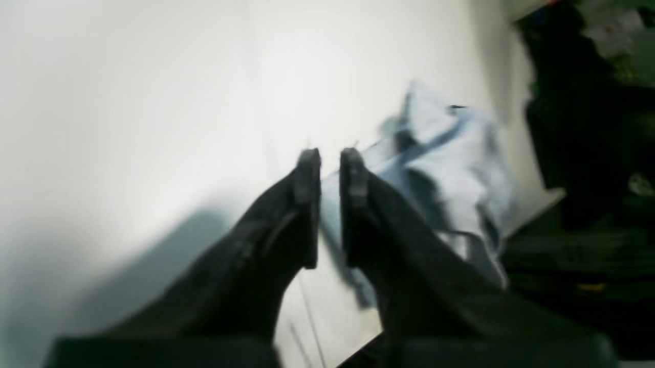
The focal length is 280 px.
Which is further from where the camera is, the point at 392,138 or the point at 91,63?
the point at 392,138

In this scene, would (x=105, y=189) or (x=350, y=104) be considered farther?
(x=350, y=104)

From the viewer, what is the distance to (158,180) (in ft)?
0.571

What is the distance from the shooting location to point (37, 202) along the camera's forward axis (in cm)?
14.3

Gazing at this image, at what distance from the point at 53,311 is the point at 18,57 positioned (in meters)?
0.139

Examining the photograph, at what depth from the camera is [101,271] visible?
151 mm

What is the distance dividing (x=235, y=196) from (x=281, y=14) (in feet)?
0.545

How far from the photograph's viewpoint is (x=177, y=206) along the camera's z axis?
178 mm

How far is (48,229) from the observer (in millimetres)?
143

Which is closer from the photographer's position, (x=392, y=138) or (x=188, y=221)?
(x=188, y=221)

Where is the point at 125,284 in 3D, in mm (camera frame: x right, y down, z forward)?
(-117, 55, 156)

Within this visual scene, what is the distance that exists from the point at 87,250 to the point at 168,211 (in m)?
0.043

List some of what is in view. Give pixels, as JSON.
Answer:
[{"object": "t-shirt", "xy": [455, 163]}]

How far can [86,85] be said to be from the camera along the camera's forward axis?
0.163 meters

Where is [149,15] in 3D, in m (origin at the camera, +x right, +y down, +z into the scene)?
(-0.126, -0.117, 0.188)

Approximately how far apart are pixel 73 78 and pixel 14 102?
3.0 centimetres

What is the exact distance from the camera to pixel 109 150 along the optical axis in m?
0.163

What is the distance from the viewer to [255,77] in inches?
8.69
